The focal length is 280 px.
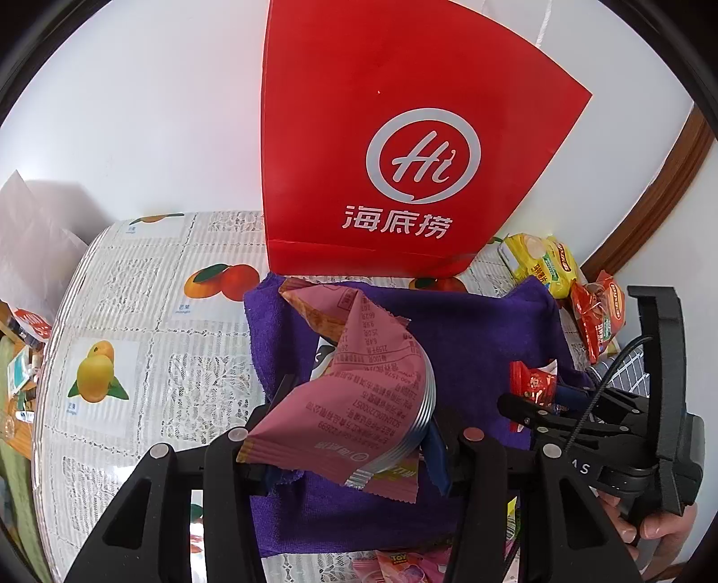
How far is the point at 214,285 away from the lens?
259mm

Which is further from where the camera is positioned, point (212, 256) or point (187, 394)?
point (212, 256)

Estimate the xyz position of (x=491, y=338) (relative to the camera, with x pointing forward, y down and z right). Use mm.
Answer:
(280, 30, 152)

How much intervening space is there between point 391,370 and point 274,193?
0.546ft

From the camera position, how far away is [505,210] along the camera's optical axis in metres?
0.217

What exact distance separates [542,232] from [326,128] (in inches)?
18.00

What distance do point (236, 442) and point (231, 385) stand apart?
0.154 meters

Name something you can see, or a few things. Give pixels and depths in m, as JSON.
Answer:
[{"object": "purple towel", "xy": [471, 323], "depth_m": 0.277}, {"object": "pink snack packet", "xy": [359, 386], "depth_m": 0.078}, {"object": "red packet", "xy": [534, 384], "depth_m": 0.174}, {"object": "fruit-print tablecloth", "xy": [135, 314], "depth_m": 0.217}]

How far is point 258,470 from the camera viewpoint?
66 millimetres

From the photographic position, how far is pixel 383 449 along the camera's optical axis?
78mm

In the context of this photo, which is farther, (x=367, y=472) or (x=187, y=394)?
(x=187, y=394)

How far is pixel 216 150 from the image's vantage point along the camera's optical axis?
0.245 meters

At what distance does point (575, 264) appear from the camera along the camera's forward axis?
36.2 centimetres

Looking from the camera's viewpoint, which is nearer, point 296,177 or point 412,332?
point 296,177

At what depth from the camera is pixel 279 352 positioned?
203 mm

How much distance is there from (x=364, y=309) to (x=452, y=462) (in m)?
0.059

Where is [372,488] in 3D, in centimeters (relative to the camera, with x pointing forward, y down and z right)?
(9.0, 6.8, 0.7)

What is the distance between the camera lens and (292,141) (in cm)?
15.0
